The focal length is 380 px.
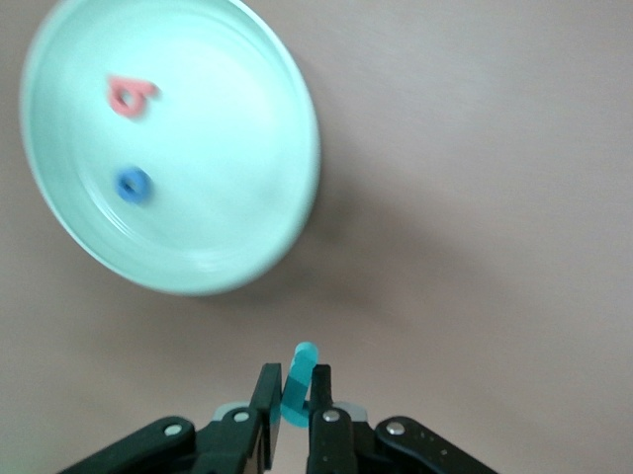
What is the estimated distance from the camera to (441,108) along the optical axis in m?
0.236

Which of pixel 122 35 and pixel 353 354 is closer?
pixel 122 35

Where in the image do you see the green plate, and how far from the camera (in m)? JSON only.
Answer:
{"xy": [248, 238], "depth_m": 0.269}

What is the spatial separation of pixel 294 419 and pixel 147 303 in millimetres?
208

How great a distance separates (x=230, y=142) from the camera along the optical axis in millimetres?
257

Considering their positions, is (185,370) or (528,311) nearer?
(528,311)

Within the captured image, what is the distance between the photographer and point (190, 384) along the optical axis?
0.326m

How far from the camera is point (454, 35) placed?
224 mm

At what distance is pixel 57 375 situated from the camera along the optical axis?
13.67 inches

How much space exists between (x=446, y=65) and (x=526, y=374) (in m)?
0.221

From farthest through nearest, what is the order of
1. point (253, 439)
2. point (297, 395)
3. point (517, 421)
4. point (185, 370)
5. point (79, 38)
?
1. point (185, 370)
2. point (517, 421)
3. point (79, 38)
4. point (297, 395)
5. point (253, 439)

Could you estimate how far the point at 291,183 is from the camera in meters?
0.250

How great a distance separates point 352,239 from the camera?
0.880 ft

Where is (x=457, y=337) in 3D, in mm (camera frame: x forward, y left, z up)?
(276, -100, -70)

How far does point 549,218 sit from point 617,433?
0.173 m

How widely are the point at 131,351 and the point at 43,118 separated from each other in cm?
19.2

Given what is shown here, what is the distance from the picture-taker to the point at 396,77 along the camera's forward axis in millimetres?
235

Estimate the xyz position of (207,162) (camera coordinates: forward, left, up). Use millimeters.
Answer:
(263, 77, 54)
